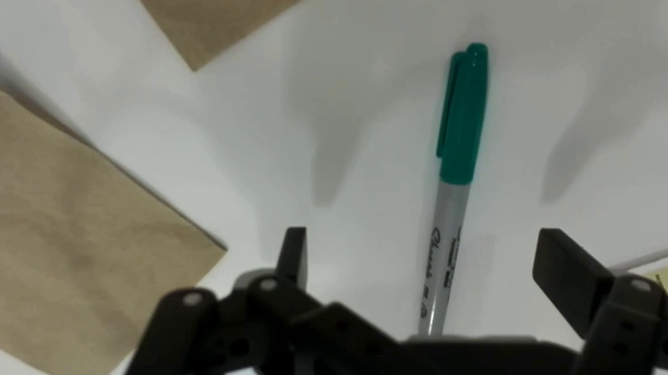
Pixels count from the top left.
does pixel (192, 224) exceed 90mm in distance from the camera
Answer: yes
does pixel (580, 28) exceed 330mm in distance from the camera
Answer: no
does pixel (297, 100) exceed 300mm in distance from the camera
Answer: no
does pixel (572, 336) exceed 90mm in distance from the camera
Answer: yes
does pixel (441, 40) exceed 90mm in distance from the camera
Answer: yes
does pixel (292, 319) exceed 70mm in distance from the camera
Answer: yes
